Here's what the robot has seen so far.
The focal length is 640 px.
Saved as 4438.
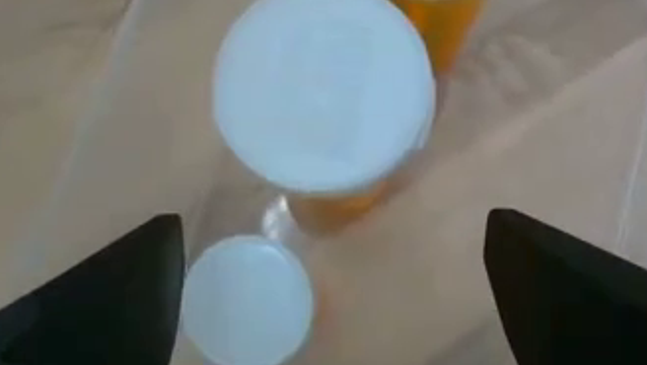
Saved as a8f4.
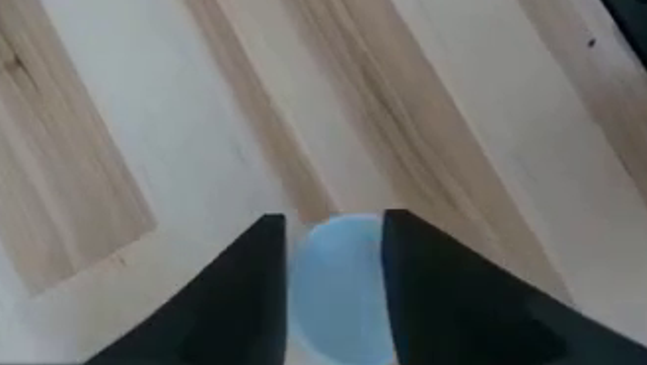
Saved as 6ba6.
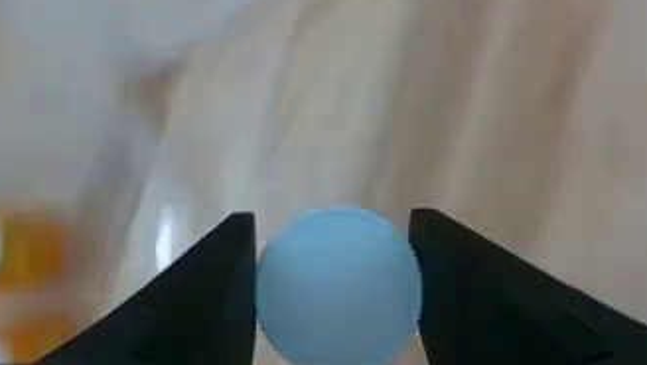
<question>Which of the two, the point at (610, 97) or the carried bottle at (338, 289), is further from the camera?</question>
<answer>point at (610, 97)</answer>
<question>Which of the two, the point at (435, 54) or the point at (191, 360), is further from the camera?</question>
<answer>point at (435, 54)</answer>
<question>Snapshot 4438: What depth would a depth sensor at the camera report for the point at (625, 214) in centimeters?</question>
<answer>19.5</answer>
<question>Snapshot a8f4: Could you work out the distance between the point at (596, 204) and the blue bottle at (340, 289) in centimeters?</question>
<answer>10.5</answer>
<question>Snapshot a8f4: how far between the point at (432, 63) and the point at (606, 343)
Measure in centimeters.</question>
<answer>12.7</answer>
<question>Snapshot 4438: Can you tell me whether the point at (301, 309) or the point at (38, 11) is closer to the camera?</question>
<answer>point at (301, 309)</answer>
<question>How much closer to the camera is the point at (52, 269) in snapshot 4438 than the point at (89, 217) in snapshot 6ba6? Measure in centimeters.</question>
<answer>10.3</answer>
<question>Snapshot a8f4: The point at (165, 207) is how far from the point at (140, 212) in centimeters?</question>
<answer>0.6</answer>
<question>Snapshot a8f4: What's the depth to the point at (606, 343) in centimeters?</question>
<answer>6.5</answer>
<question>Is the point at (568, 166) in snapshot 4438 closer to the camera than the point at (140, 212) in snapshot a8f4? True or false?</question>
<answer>False</answer>
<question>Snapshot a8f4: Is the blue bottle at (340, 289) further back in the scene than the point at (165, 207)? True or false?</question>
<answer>False</answer>
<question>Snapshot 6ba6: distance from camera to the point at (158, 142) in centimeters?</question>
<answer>29.8</answer>
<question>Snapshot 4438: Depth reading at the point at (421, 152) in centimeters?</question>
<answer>19.8</answer>
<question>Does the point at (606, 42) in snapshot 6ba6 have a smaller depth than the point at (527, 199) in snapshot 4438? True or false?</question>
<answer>False</answer>
